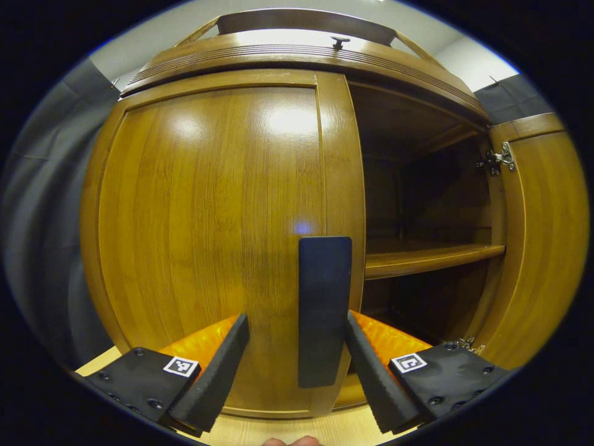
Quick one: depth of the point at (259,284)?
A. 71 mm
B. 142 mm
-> B. 142 mm
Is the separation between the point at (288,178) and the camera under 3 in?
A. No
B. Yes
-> A. No
